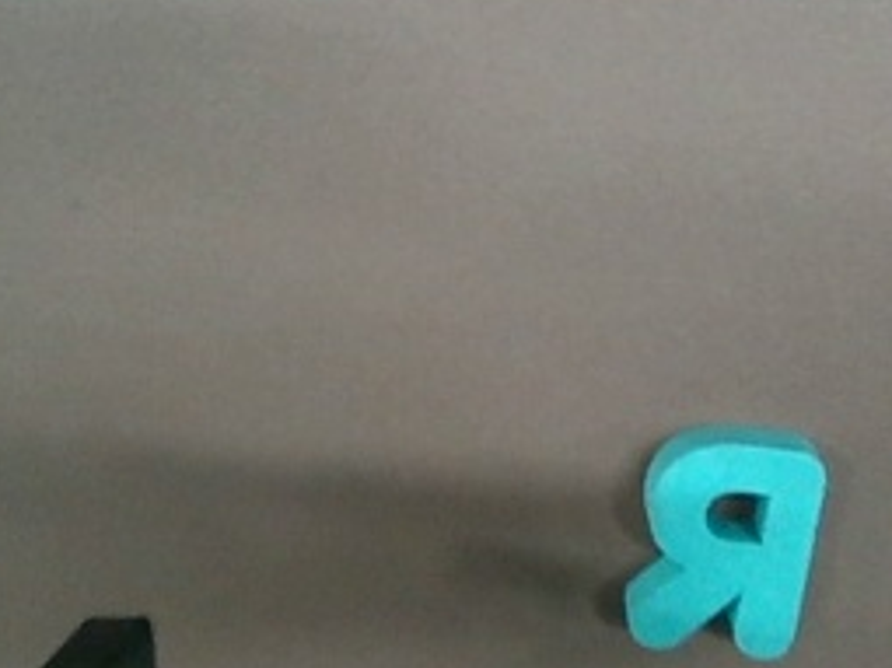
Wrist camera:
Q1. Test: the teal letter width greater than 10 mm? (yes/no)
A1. yes

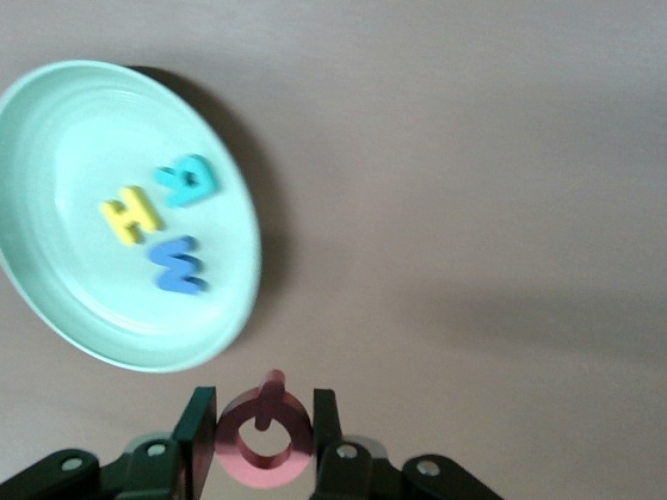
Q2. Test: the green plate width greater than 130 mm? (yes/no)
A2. yes

